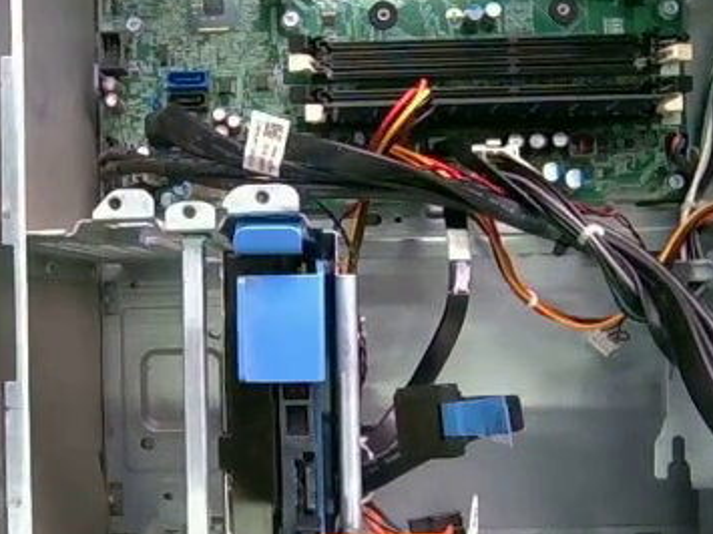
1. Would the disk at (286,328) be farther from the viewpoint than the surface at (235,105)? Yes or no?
No.
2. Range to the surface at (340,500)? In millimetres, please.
Roughly 201 mm.
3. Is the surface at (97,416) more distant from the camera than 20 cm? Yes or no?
Yes.
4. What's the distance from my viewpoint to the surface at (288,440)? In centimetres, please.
Roughly 19.5 cm.
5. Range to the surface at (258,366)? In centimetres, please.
Roughly 19.0 cm.
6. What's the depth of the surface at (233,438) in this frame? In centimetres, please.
Roughly 19.4 cm.
